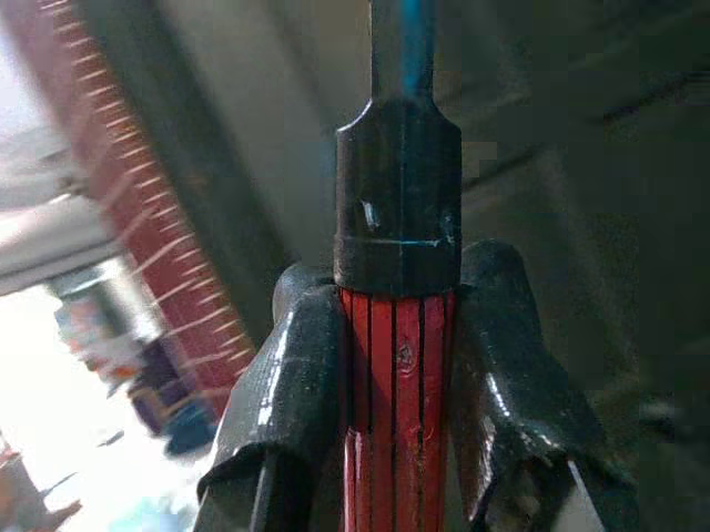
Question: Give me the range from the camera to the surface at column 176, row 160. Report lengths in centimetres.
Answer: approx. 54.1 centimeters

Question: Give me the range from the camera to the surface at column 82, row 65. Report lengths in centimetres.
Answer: approx. 53.5 centimeters

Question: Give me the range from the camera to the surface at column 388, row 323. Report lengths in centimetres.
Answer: approx. 7.7 centimeters

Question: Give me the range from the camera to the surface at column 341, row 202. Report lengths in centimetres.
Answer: approx. 7.8 centimeters

